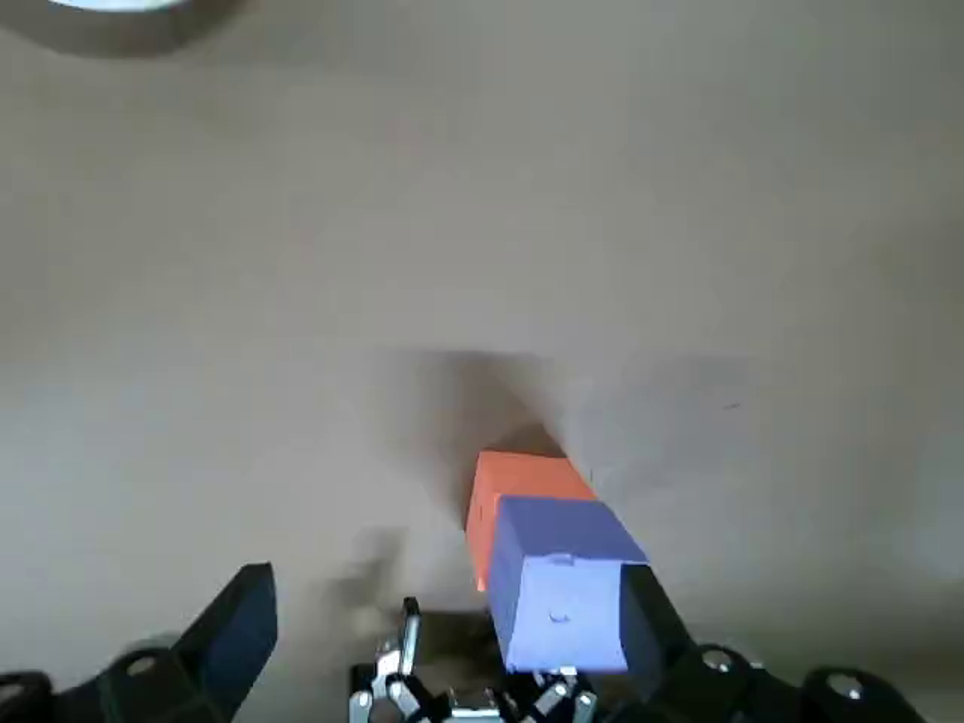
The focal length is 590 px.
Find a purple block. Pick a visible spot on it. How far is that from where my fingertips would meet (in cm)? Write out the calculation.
Where the fingertips would meet: at (452, 568), depth ≈ 15.6 cm
Purple block: at (561, 550), depth ≈ 24.7 cm
Ahead = object depth − fingertip depth = 24.7 − 15.6 = 9.1 cm
Right of the fingertips ≈ 4.1 cm
Down from the fingertips ≈ 2.5 cm
Straight-line distance = √(ahead² + right² + down²) = √(9.1² + 4.1² + 2.5²) = 10.3 cm
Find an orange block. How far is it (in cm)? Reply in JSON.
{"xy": [503, 473], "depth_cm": 32.8}
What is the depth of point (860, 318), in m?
0.380
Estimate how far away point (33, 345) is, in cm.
30.7
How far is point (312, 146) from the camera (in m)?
0.306
